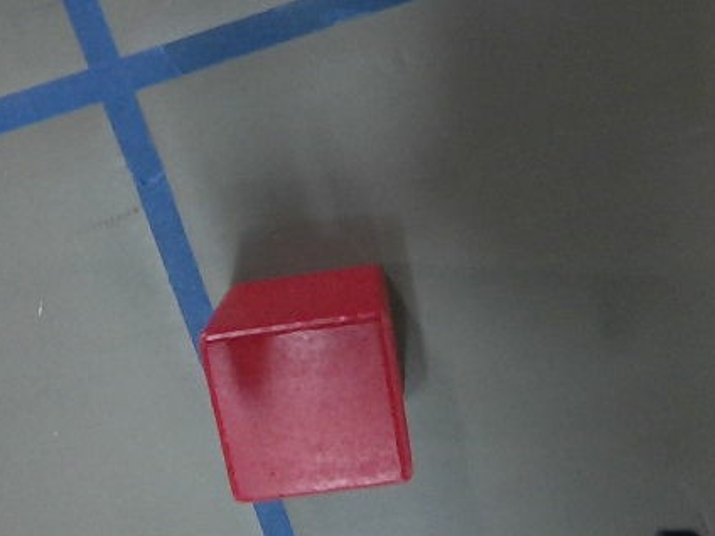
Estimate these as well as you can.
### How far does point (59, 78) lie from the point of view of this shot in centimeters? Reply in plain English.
In camera coordinates, point (59, 78) has a depth of 22.7 cm.

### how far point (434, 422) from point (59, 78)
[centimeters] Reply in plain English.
Straight-line distance, point (434, 422) to point (59, 78): 15.6 cm.

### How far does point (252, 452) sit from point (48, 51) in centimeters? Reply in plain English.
Straight-line distance, point (48, 51) to point (252, 452): 12.9 cm.

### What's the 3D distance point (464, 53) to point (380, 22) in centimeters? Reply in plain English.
Measured in 3D, the distance from point (464, 53) to point (380, 22) is 2.5 cm.

